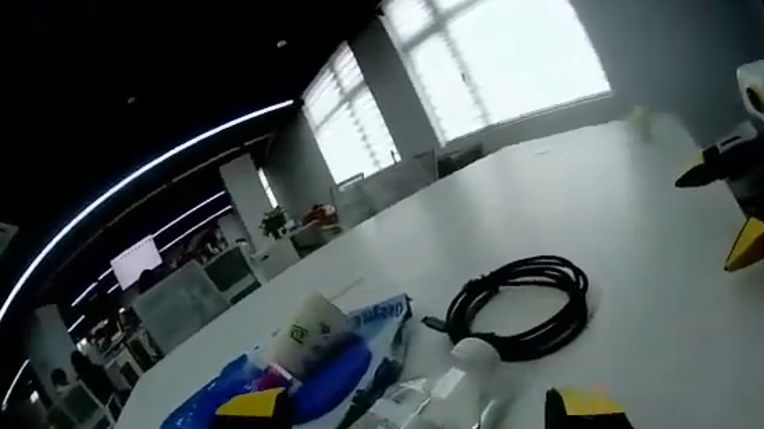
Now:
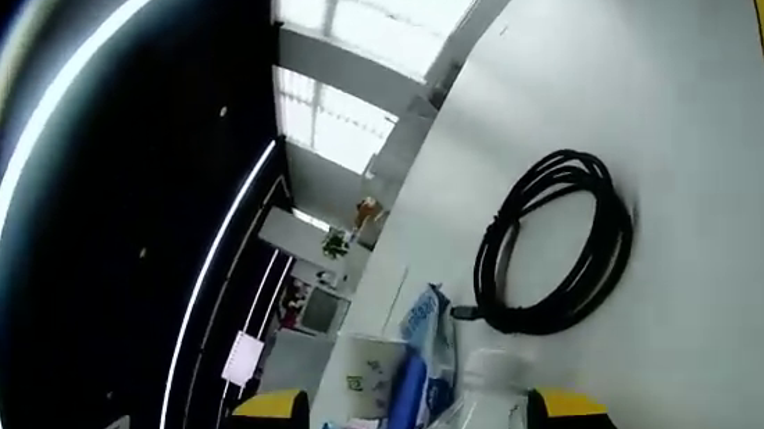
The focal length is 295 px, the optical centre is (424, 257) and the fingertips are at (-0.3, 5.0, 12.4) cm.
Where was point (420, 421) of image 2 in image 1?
[361, 387]
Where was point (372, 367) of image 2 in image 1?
[323, 329]
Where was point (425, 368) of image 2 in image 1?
[370, 353]
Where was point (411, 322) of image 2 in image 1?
[365, 316]
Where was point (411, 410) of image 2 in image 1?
[350, 377]
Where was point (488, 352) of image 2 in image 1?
[480, 342]
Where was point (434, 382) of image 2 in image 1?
[386, 362]
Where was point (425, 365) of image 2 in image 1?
[370, 351]
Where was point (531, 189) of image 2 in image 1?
[521, 271]
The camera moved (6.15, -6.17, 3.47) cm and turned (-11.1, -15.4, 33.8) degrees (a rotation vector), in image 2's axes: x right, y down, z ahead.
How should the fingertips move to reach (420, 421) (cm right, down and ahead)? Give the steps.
In image 1: (361, 387)
Lens distortion: significant, but it mostly cancels in the depth
Corrected for the turn = (361, 387) rotated by (11.1, 15.4, -33.8) degrees = (501, 317)
Disparity in y = 317 - 421 = -104 px
Pixels from centre = 317 - 257 = 60 px
Depth = (focal length * move down - pixels from centre * move ahead) / disparity = (295 * (-6.17) - 60 * 3.47) / (-104) = (-1820.15 - 208.2) / (-104) = -2028.35 / (-104) = 19.5 cm
Right of the camera: about -0.3 cm
Down from the camera: about 12.2 cm
Offset = (right, down, depth) - fingertips = (-0.3, 12.2, 19.5) - (-0.3, 5.0, 12.4) = (0.0, 7.2, 7.1) cm
Would the fingertips close on that exact spot? no
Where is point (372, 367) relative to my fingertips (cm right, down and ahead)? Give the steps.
In image 1: (323, 329)
Lens distortion: small
Corrected for the turn = (323, 329) rotated by (11.1, 15.4, -33.8) degrees = (440, 290)
Disparity in y = 290 - 367 = -77 px
Pixels from centre = 290 - 257 = 33 px
Depth = (focal length * move down - pixels from centre * move ahead) / disparity = (295 * (-6.17) - 33 * 3.47) / (-77) = (-1820.15 - 114.51) / (-77) = -1934.66 / (-77) = 25.1 cm
Right of the camera: about -4.7 cm
Down from the camera: about 10.0 cm
Offset = (right, down, depth) - fingertips = (-4.7, 10.0, 25.1) - (-0.3, 5.0, 12.4) = (-4.4, 5.0, 12.7) cm
Would the fingertips close on that exact spot? no
